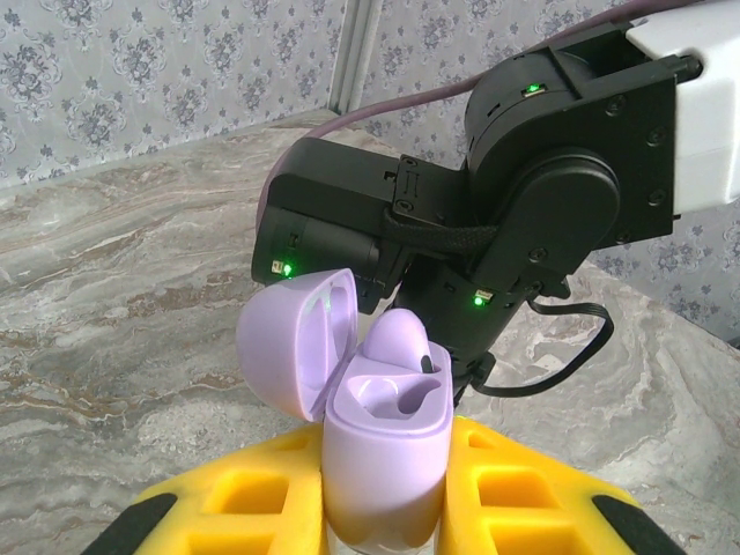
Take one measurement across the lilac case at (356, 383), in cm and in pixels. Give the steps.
Actual span ≈ 4.3 cm
Edge pixels: (295, 279), (436, 520)
Span in the image = √((436 - 295)² + (520 - 279)²) = 279 px
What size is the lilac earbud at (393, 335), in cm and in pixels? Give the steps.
Actual span ≈ 1.0 cm
Edge pixels: (369, 330), (428, 344)
Span in the image = √((428 - 369)² + (344 - 330)²) = 61 px
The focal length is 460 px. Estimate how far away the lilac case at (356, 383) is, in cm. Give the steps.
Depth = focal length × actual span / span in the image = 460 × 4.3 / 279 = 7.1 cm
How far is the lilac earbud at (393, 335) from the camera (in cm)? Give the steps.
Depth = focal length × actual span / span in the image = 460 × 1.0 / 61 = 7.5 cm
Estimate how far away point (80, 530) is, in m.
0.260
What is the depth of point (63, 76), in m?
0.451
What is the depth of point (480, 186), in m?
0.149
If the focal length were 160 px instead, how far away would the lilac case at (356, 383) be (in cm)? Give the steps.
Depth = focal length × actual span / span in the image = 160 × 4.3 / 279 = 2.5 cm
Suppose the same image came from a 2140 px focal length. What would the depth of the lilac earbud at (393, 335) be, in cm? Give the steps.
Depth = focal length × actual span / span in the image = 2140 × 1.0 / 61 = 35.1 cm
